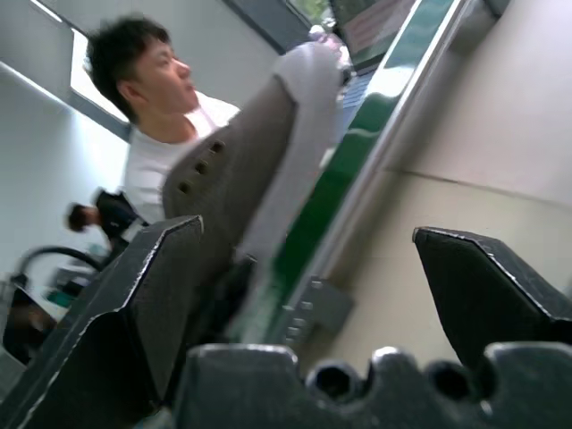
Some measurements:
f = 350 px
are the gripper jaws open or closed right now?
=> The jaws are open, with a wide gap between them.
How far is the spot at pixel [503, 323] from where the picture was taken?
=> The depth is 6.7 cm.
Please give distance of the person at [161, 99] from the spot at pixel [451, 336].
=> Close to 89.9 cm.
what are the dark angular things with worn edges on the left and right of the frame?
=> They look like the jaws of the gripper the camera is mounted on.
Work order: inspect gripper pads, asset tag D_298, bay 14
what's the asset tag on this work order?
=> D_298
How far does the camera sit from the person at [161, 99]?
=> It's roughly 85.7 cm from the lens.
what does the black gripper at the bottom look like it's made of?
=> hard plastic or painted metal
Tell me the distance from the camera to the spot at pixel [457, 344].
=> I'd estimate 8.1 cm.
